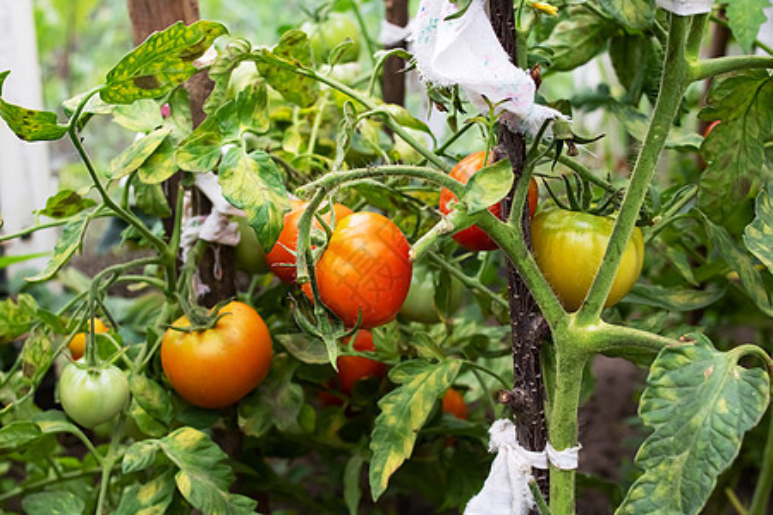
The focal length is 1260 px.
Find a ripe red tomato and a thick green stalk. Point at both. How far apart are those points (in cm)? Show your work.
Ripe red tomato: pixel (365, 270), depth ~ 73.7 cm
Thick green stalk: pixel (643, 167), depth ~ 70.3 cm
Gap in the image plane ~ 16.6 cm
Depth gap = 73.7 - 70.3 = 3.4 cm
Distance = sqrt(gap in the image plane**2 + depth gap**2) = sqrt(16.6**2 + 3.4**2) = 16.9 cm
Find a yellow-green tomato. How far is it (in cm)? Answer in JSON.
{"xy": [581, 254], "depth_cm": 73.7}
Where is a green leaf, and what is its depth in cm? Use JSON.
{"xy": [406, 414], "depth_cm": 81.7}
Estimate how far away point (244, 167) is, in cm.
74.8
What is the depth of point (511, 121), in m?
0.73
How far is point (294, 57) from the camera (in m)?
0.88
